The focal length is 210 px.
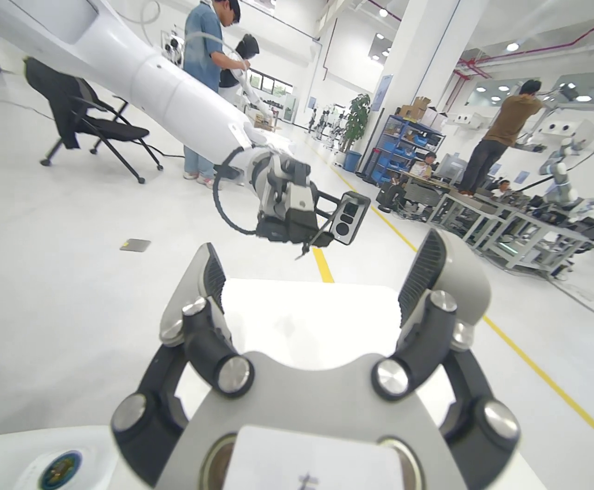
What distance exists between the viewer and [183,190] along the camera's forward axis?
209.7 centimetres

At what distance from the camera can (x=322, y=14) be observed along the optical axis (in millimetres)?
5847

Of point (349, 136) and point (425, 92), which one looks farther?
point (349, 136)

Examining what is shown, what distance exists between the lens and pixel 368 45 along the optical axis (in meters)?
6.052

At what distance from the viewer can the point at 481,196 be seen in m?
3.446

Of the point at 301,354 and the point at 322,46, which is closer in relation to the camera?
the point at 301,354

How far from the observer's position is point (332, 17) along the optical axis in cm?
547.8

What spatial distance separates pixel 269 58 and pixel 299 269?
6.987 metres

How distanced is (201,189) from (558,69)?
7.435 meters

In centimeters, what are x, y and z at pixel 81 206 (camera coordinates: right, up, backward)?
(-163.9, 15.7, -145.6)

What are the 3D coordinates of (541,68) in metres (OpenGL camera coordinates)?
(5.079, 3.597, -4.604)

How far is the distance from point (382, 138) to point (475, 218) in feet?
8.312

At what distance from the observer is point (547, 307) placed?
2452 millimetres

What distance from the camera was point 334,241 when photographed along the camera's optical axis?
2.198 meters

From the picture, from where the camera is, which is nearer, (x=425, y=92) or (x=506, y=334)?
(x=506, y=334)

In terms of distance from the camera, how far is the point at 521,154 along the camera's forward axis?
348.8 centimetres

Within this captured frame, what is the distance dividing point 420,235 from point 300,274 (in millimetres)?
2413
